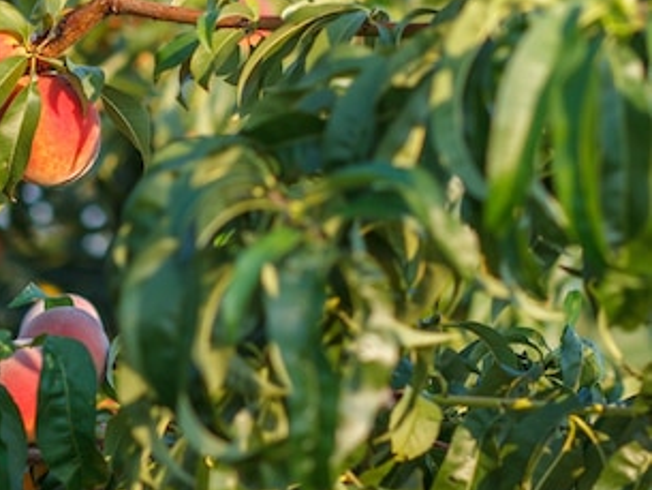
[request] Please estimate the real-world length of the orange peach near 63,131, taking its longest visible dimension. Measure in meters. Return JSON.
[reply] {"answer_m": 0.07}
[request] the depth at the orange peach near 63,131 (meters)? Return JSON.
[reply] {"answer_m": 1.66}
